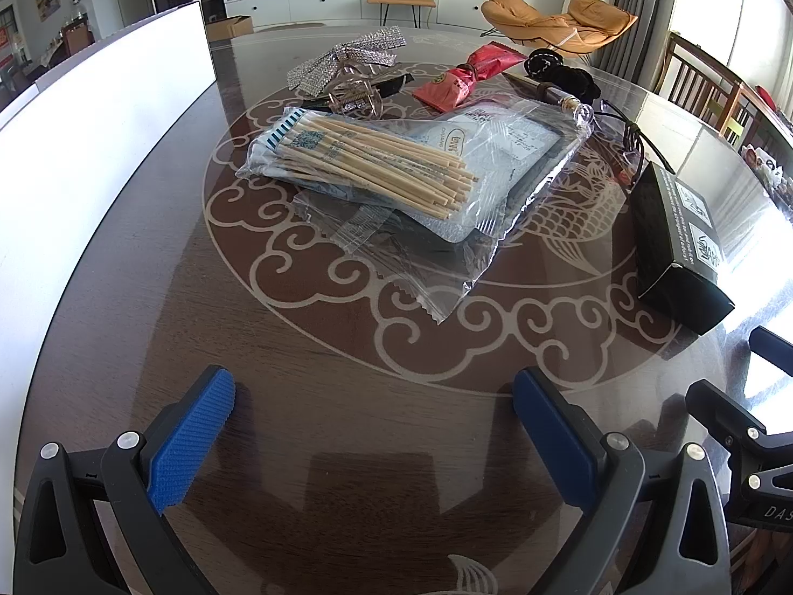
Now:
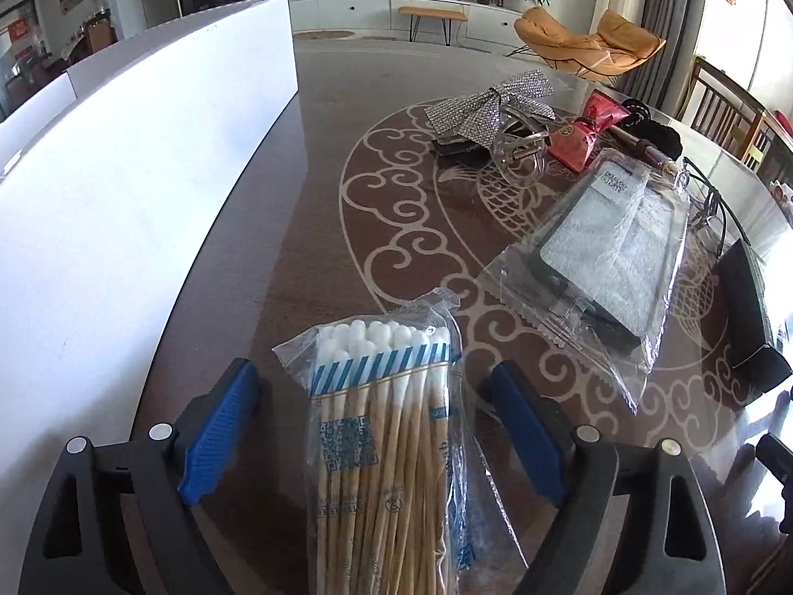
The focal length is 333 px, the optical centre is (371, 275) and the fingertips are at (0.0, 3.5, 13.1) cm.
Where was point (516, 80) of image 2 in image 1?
[368, 38]
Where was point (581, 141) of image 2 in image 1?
[452, 85]
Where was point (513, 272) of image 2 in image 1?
[320, 194]
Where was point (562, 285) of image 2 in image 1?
[359, 196]
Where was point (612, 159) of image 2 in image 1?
[493, 100]
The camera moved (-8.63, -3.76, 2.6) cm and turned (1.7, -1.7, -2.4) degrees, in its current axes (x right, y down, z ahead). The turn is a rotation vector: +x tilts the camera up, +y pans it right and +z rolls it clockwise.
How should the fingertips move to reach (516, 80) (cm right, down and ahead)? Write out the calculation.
In image 1: (368, 38)
Lens distortion: too large to triangulate
Estimated depth ≈ 17.0 cm
Right of the camera ≈ 9.3 cm
Down from the camera ≈ -12.4 cm
From the fingertips = (right, down, depth) − fingertips = (9.3, -12.4, 17.0) − (0.0, 3.5, 13.1) = (9.3, -15.9, 3.9) cm
If I closed now, would that point be between the fingertips? no
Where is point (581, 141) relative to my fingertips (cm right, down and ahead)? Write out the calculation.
In image 1: (452, 85)
Lens distortion: too large to triangulate
Estimated depth ≈ 20.3 cm
Right of the camera ≈ 16.2 cm
Down from the camera ≈ -10.3 cm
From the fingertips = (right, down, depth) − fingertips = (16.2, -10.3, 20.3) − (0.0, 3.5, 13.1) = (16.2, -13.8, 7.2) cm
If I closed now, would that point be between the fingertips? no
